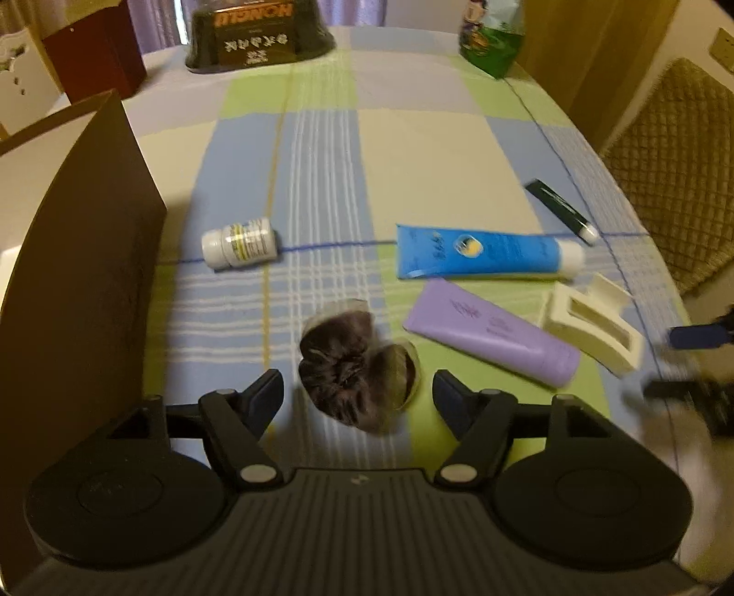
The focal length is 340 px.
1. What is the Euclidean distance between the dark brown hair scrunchie at (x=355, y=369) and the dark package at (x=258, y=36)? A rough figure will do.
42 centimetres.
2. Is the distance from the camera to the point at (x=638, y=389) greater than the distance to the brown open box at (x=87, y=239)?
Yes.
3. Is the lilac tube at (x=493, y=338) in front of the dark package at (x=258, y=36), as seen from the camera?
Yes.
4. Say the depth of the point at (x=118, y=150). A rough figure will do.
15 centimetres.
5. Is the blue tube at (x=486, y=251) or is the green bag at (x=493, y=41) the farther one from the camera?
The green bag.
6. How much distance separates the camera from the small dark green tube at (x=562, y=210)? A rough figure will do.
26 centimetres.
